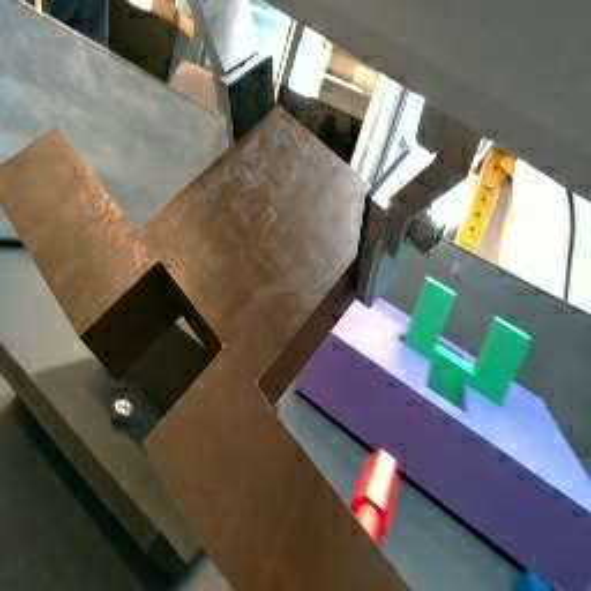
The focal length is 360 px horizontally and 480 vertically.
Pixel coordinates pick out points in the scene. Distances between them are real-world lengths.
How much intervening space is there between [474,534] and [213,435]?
0.750 ft

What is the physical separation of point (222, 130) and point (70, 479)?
58.6 centimetres

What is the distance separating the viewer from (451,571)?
0.226m

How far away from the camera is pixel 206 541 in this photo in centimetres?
12.7

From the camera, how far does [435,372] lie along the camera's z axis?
0.362 m

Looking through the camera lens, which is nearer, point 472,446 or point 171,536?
point 171,536

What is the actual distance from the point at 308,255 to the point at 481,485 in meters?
0.196

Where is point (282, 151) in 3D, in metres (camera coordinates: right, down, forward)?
(-0.003, -0.061, 0.203)

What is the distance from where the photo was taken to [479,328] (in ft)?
1.751

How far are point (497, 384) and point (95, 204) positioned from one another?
35.0 cm

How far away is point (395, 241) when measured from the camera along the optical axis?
0.161 m

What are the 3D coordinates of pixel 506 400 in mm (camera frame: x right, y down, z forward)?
(221, 80, 363)

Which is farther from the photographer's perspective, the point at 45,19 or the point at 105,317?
the point at 45,19

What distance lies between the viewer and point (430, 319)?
0.361 metres

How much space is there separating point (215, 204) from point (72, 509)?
12.4cm

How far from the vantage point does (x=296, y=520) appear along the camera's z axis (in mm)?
129

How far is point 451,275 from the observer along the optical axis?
0.555 metres

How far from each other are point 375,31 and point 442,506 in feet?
0.877

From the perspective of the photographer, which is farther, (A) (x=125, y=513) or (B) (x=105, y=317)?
(B) (x=105, y=317)

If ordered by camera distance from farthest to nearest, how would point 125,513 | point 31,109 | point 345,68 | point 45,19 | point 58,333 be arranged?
point 345,68 > point 45,19 > point 31,109 > point 58,333 > point 125,513

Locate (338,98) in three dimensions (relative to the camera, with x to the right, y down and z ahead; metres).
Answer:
(0.347, -1.043, 2.530)

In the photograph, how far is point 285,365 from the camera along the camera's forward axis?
167 millimetres

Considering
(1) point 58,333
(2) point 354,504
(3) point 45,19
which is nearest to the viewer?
(2) point 354,504
